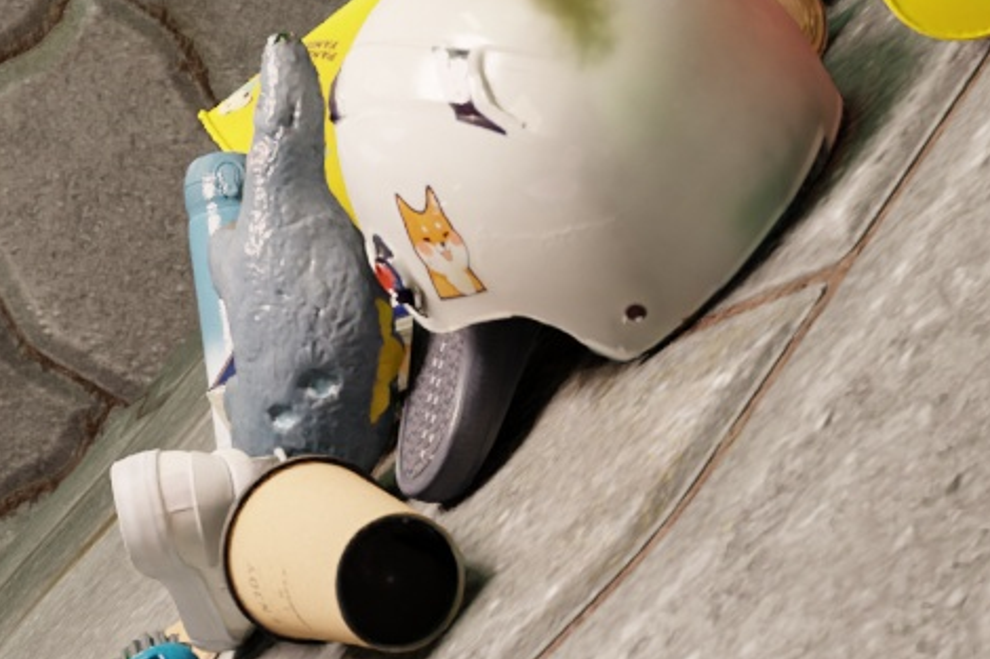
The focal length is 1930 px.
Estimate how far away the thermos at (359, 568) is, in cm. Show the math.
Edges: (223, 569), (466, 569)
Actual size across the line of sight ~ 11.3 cm
Size in pixels = 466 - 223 = 243 px
Depth = focal length * actual size / size in pixels = 1930 * 11.3 / 243 = 89.7 cm
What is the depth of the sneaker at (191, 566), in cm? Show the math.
Edges: (202, 451), (202, 651)
Actual size across the line of sight ~ 11.0 cm
Size in pixels = 651 - 451 = 200 px
Depth = focal length * actual size / size in pixels = 1930 * 11.0 / 200 = 106.2 cm
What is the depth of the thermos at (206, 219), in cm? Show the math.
Edges: (228, 152), (215, 446)
Actual size across the line of sight ~ 21.1 cm
Size in pixels = sqrt((228 - 215)**2 + (446 - 152)**2) = 294 px
Depth = focal length * actual size / size in pixels = 1930 * 21.1 / 294 = 138.5 cm
